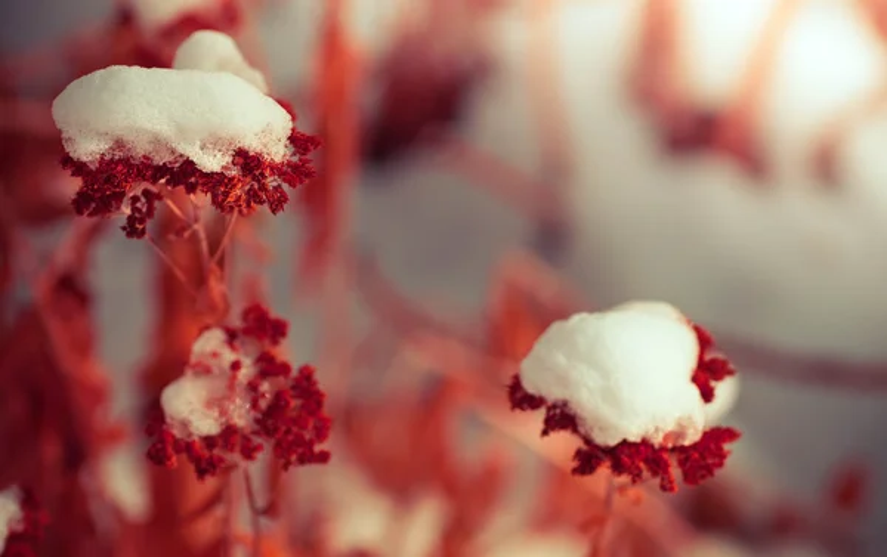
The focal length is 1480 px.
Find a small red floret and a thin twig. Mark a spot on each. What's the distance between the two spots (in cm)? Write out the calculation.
Small red floret: pixel (268, 411), depth ~ 31.0 cm
Thin twig: pixel (172, 265), depth ~ 30.9 cm
Difference across the image ~ 3.6 cm
Depth difference = 31.0 - 30.9 = 0.1 cm
Distance = sqrt(difference across the image**2 + depth difference**2) = sqrt(3.6**2 + 0.1**2) = 3.6 cm
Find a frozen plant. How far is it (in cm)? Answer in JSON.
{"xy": [176, 142], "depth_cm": 28.4}
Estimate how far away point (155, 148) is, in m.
0.286
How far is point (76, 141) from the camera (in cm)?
28.5
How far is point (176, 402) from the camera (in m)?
0.310
